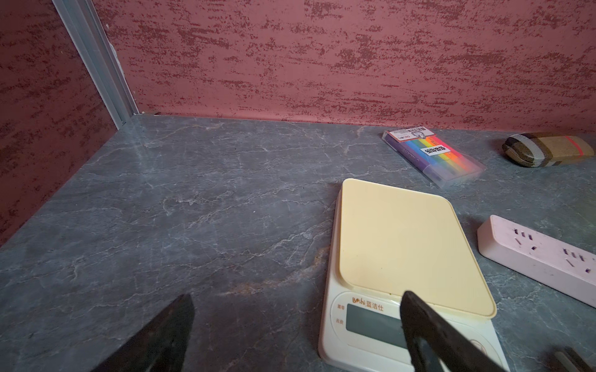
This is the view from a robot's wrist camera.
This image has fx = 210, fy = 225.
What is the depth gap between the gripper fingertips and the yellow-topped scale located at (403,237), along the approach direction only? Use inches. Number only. 3.8
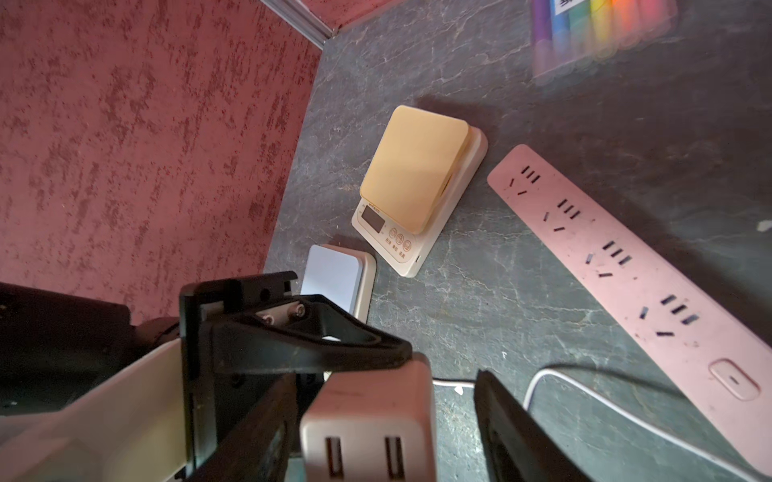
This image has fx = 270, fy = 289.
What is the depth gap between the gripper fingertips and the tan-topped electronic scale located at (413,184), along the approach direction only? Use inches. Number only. 9.8
